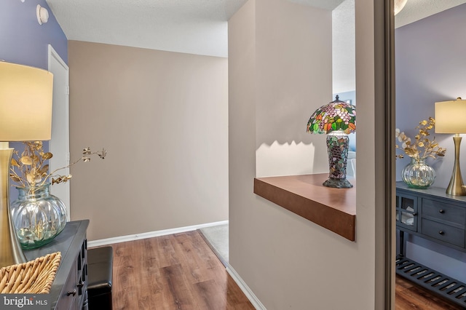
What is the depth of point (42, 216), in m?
1.188
